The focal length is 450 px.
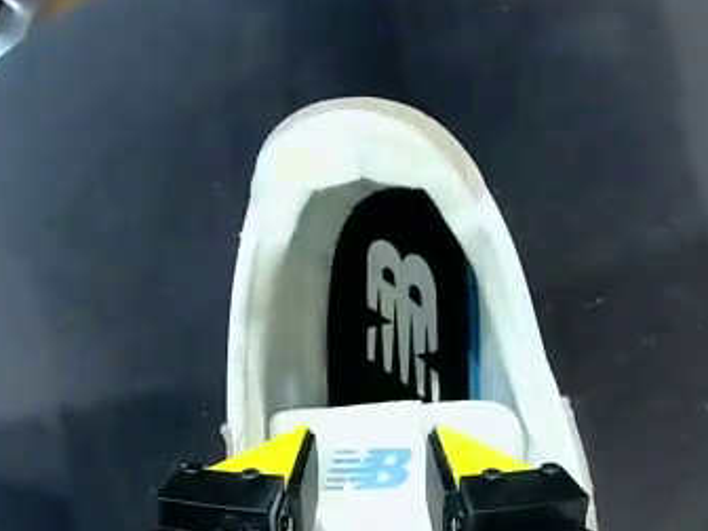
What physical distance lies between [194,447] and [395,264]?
0.142 metres

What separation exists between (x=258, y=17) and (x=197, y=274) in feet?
0.508

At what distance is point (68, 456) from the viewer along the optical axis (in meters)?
0.212

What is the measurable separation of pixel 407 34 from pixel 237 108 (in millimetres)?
102

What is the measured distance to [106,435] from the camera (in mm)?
211

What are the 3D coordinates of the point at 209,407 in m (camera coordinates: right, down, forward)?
(-0.072, 0.071, 0.206)

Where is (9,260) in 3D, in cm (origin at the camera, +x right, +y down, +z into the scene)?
(-23.4, -0.3, 23.6)

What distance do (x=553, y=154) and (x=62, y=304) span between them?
0.286 metres

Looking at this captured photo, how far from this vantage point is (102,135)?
23.7cm

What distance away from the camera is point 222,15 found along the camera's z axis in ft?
0.779

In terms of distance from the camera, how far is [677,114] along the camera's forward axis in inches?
7.69

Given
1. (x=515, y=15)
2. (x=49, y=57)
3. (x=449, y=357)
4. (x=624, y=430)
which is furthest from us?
(x=49, y=57)

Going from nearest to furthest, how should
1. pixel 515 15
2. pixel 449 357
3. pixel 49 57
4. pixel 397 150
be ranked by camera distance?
pixel 397 150, pixel 449 357, pixel 515 15, pixel 49 57

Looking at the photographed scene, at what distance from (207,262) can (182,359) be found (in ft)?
0.167

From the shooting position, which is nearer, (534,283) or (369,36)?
(534,283)

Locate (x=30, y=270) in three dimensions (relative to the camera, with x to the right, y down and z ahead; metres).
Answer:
(-0.208, 0.004, 0.232)

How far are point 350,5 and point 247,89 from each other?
0.078 metres

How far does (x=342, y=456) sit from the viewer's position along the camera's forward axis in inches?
4.34

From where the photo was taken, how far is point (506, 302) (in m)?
0.114

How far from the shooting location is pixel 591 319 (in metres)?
0.189

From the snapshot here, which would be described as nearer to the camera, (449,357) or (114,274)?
(449,357)

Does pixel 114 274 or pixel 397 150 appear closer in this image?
pixel 397 150

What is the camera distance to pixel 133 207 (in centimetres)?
22.6
